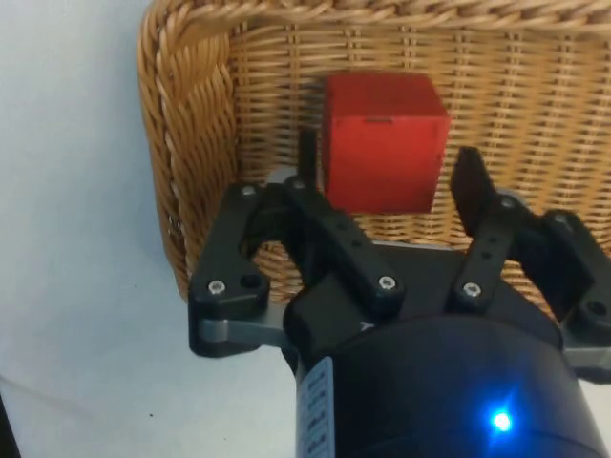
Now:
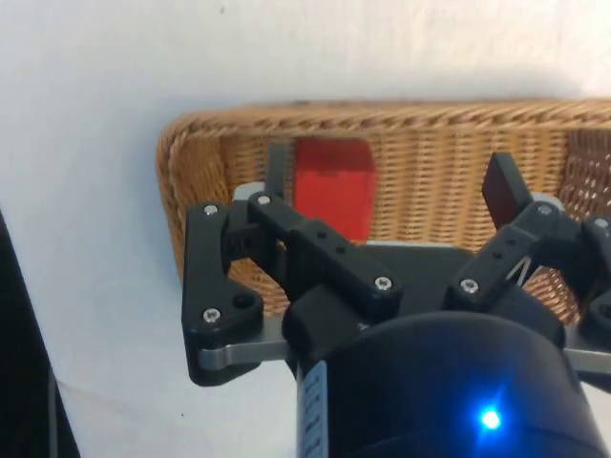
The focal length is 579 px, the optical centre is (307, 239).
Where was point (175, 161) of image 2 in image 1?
[167, 55]
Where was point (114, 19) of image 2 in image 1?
out of view
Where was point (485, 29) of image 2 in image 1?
out of view
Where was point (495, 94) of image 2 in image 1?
out of view
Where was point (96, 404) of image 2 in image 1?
[42, 397]
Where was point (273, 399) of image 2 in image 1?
[265, 401]
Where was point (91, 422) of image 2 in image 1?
[34, 418]
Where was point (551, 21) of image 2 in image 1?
out of view
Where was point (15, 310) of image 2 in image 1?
out of view
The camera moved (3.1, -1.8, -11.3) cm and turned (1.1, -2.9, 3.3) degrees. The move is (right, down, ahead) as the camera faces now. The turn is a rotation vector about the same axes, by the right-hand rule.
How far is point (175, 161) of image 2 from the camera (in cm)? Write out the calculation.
In image 1: (167, 55)
Lens distortion: small
With the camera's turn undone = (167, 55) rotated by (-1.1, 2.9, -3.3) degrees = (189, 77)
Shift in y = 77 - 161 = -84 px
Pixels from centre = 77 - 239 = -162 px
Depth = (focal length * move down - pixels from centre * move ahead) / shift = (579 * (-1.8) - (-162) * (-11.3)) / (-84) = (-1042.2 - 1830.6) / (-84) = -2872.8 / (-84) = 34.2 cm
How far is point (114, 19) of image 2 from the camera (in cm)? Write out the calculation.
In image 1: out of view, so can't triangulate
Depth by eye ≈ 36.3 cm
